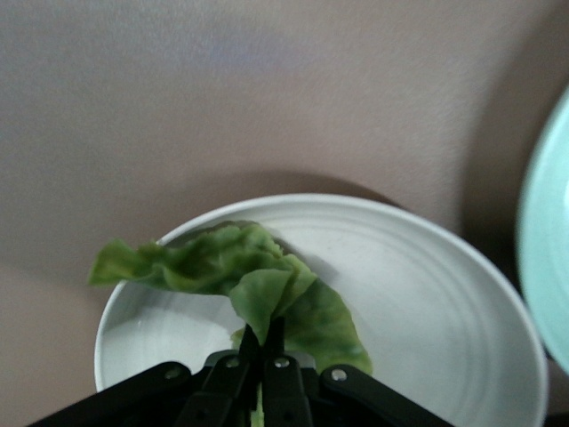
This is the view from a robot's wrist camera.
<question>How far is pixel column 319, row 230 from where the picture was taken?
[1] 94 mm
[2] 143 mm</question>
<answer>2</answer>
<question>Tell me how far into the scene pixel column 46, row 76 sits, measured from the camera.
[1] 69 mm
[2] 145 mm</question>
<answer>2</answer>
<question>farther from camera: pixel column 163, row 305 or pixel column 391, row 66?
[1] pixel column 163, row 305
[2] pixel column 391, row 66</question>
<answer>1</answer>
<question>What's the spatial distance between pixel column 46, row 76 and pixel column 248, row 215?
[1] 105 mm
[2] 59 mm</question>
<answer>1</answer>
<question>how about pixel column 260, row 243, is it farther than 70 mm from the camera
[1] Yes
[2] No</question>
<answer>1</answer>
<question>What's the length of the vector from pixel column 319, row 230 to pixel column 449, row 78?
[1] 77 mm
[2] 16 mm
[3] 36 mm
[4] 168 mm</question>
<answer>1</answer>
